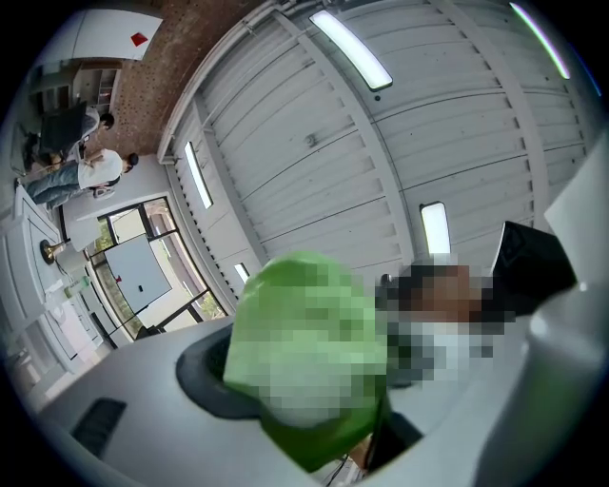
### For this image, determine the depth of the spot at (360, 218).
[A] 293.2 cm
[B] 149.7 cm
B

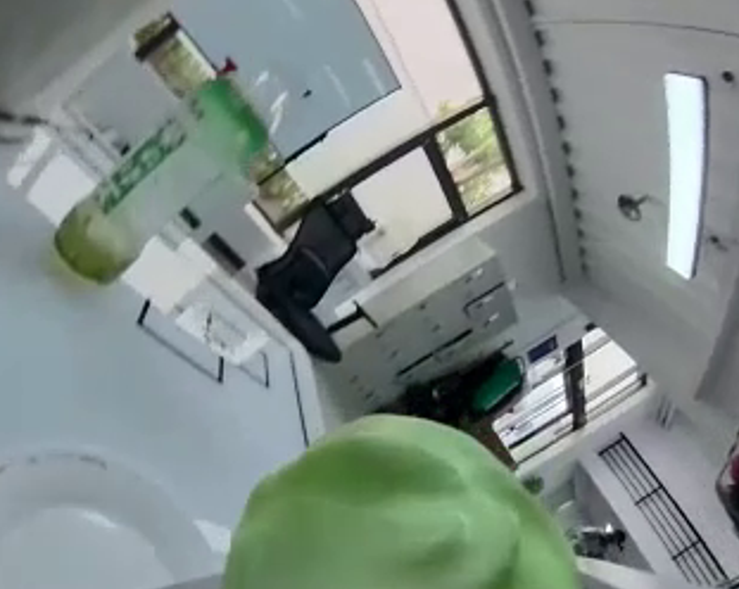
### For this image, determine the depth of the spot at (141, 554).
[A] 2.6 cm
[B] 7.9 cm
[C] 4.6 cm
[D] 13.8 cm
D

